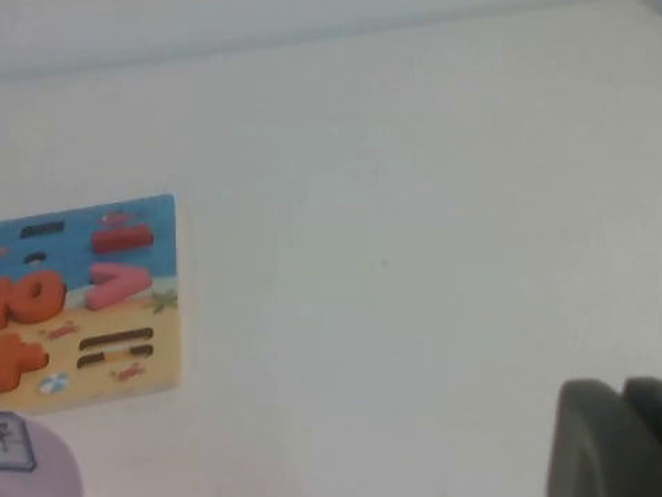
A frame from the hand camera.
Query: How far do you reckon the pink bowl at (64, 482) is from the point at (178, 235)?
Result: 8.3 in.
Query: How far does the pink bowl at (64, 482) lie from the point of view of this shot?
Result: 11.1 in.
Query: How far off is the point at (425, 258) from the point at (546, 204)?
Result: 3.1 in.
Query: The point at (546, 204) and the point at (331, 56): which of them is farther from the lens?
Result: The point at (331, 56).
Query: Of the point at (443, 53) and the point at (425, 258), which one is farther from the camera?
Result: The point at (443, 53).
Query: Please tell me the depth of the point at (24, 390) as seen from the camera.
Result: 14.3 in.
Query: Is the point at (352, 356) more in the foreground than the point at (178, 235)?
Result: Yes.
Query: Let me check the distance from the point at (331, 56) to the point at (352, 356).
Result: 14.9 in.
